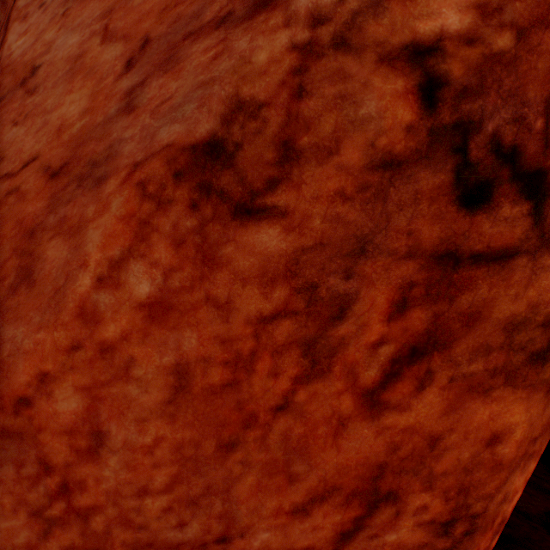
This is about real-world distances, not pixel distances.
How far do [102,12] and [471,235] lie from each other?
363cm

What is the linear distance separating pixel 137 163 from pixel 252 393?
154 cm

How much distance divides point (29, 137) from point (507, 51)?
139 inches

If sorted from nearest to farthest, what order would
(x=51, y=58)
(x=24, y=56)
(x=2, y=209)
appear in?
(x=2, y=209), (x=51, y=58), (x=24, y=56)

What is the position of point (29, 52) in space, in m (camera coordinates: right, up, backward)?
(-2.74, 2.48, -3.08)

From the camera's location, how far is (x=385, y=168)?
148 centimetres

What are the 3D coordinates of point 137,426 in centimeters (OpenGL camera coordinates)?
(-81, -89, -161)

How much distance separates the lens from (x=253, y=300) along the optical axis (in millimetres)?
1534

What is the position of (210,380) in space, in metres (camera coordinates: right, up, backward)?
(-0.37, -0.60, -1.57)

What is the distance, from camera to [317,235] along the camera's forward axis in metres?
1.51

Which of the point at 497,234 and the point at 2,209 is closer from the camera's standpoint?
the point at 497,234

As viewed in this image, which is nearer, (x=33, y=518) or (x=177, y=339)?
(x=177, y=339)

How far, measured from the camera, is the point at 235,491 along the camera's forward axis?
66.2 inches

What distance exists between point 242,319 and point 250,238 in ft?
1.48

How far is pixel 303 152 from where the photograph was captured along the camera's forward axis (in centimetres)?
146

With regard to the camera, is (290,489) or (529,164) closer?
(529,164)

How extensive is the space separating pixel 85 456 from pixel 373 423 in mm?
1760

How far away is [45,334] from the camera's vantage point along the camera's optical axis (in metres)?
1.66

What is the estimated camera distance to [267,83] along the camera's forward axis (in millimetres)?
1512

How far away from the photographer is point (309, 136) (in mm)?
1456

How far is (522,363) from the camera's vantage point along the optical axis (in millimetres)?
1708

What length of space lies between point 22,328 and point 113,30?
8.22ft

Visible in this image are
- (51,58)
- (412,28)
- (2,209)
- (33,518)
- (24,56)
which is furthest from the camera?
(24,56)
